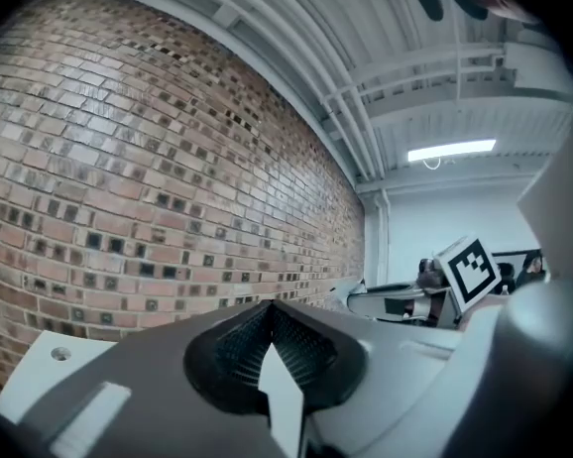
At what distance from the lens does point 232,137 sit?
64.6cm

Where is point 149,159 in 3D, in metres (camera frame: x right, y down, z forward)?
(-0.467, -0.246, 0.367)

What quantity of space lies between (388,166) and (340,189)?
62.19 inches

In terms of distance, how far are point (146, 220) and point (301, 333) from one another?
1.824 ft

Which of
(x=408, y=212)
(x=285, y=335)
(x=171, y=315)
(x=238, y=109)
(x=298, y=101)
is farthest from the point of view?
(x=408, y=212)

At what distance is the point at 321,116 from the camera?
1.758 meters

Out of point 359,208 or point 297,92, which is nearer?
point 297,92

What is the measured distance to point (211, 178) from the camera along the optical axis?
1.846ft

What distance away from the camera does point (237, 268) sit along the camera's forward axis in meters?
0.644

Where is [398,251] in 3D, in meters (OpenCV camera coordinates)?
(2.027, 0.399, 2.420)

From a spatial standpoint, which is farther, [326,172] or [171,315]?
[326,172]

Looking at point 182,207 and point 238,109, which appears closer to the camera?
point 182,207

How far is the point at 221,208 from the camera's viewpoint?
0.596 metres

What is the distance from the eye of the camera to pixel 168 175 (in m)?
0.425

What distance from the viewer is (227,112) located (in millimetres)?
619

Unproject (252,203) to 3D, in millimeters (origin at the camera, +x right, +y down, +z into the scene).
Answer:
(-170, -127, 729)

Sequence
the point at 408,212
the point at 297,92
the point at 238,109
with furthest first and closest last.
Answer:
the point at 408,212 > the point at 297,92 > the point at 238,109

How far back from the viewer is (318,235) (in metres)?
1.277

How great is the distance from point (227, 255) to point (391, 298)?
59.3cm

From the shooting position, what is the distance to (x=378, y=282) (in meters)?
2.377

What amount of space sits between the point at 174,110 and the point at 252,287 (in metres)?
0.878

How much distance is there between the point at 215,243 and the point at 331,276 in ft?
4.086

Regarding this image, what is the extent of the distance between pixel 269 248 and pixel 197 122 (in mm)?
706
